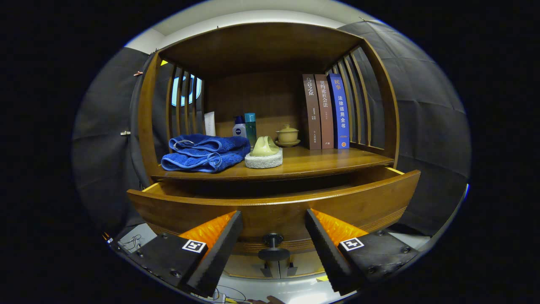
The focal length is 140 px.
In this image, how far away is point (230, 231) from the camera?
0.319 ft

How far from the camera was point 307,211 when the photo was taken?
0.130 metres

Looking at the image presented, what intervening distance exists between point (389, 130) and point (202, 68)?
602 mm

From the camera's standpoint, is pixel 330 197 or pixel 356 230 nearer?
pixel 356 230

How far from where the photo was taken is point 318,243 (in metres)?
0.086

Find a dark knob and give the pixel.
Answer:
(273, 245)

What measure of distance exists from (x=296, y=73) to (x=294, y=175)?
52.0 cm

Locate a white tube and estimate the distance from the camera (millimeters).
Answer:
(209,123), 452 millimeters

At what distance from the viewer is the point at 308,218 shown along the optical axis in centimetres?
12.5

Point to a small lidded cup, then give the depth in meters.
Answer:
[287,134], 0.439 meters

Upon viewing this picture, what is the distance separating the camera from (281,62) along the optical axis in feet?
1.296

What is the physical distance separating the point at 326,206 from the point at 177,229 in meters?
0.207

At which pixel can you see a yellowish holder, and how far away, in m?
(265, 146), 0.259 m

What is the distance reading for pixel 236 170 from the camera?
9.61 inches

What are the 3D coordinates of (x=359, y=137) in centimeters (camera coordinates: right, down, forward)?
(25.3, -7.0, 34.5)

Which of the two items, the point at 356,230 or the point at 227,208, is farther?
the point at 227,208

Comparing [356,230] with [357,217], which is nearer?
[356,230]

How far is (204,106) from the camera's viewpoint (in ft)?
1.584

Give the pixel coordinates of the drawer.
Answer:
[274,207]

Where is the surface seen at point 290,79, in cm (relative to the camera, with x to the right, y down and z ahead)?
(7.2, -37.3, 48.2)

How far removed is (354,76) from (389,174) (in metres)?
0.345

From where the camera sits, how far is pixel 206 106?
500 mm
